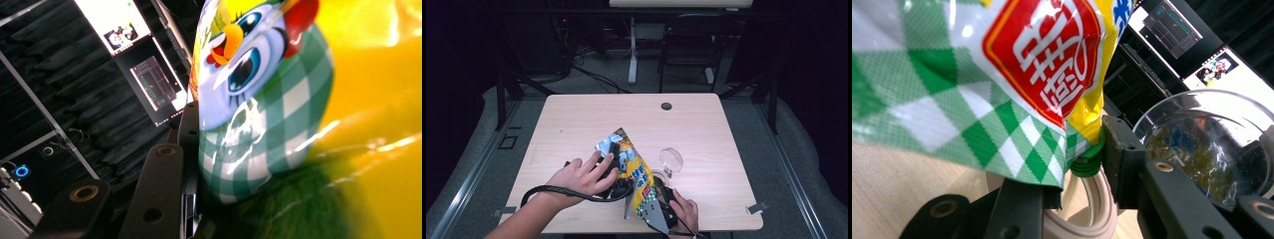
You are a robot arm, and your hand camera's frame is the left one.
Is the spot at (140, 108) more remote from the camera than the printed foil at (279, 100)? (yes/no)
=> yes
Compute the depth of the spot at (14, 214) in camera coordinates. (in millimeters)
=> 1644
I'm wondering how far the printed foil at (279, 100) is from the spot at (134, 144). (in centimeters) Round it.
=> 252
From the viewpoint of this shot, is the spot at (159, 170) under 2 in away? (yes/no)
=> no
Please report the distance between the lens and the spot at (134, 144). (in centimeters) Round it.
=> 241
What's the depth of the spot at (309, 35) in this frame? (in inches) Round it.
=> 2
